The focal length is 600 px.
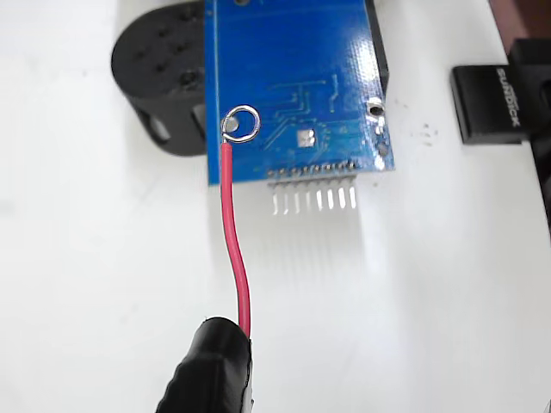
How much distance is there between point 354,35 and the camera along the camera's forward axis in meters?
0.294

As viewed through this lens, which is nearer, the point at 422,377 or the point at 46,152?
the point at 422,377

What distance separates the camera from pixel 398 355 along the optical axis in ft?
1.047

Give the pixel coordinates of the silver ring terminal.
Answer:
(241, 123)

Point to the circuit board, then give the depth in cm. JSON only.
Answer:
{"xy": [293, 77], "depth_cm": 28.8}

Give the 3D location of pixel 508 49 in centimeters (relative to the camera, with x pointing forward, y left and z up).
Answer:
(37.7, -15.2, 11.3)

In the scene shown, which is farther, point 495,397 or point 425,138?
point 425,138

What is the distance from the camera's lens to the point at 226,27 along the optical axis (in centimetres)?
30.0

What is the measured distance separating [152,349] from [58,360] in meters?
0.065

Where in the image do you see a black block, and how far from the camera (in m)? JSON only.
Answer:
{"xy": [491, 104], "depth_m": 0.347}

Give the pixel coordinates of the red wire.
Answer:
[234, 249]

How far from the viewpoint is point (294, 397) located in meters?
0.316

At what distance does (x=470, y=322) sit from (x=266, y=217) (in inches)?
5.32

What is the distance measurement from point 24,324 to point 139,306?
3.32 inches

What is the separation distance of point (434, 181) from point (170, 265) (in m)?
0.165

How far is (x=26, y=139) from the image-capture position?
38.2cm

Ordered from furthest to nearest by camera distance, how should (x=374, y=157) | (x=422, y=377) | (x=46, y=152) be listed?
1. (x=46, y=152)
2. (x=422, y=377)
3. (x=374, y=157)

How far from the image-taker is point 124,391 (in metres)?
0.323

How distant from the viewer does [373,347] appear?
1.056 feet

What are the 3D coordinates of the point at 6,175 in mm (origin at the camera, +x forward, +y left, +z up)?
(375, 203, 24)

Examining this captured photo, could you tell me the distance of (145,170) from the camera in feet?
1.201
